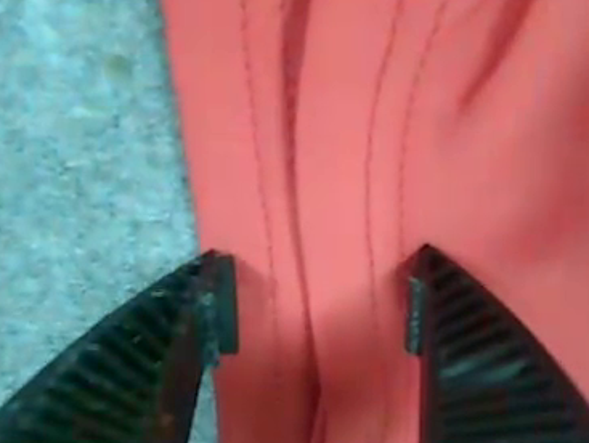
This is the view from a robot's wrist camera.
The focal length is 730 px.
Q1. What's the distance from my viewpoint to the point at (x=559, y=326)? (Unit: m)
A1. About 0.127m.

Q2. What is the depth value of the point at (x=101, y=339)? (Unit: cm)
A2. About 10.3cm.

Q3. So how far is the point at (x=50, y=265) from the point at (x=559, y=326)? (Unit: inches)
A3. About 3.4in.

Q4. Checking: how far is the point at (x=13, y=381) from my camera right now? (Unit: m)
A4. About 0.138m.

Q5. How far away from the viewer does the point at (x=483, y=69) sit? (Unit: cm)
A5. About 10.8cm.

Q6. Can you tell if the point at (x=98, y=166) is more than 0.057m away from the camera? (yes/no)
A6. Yes.

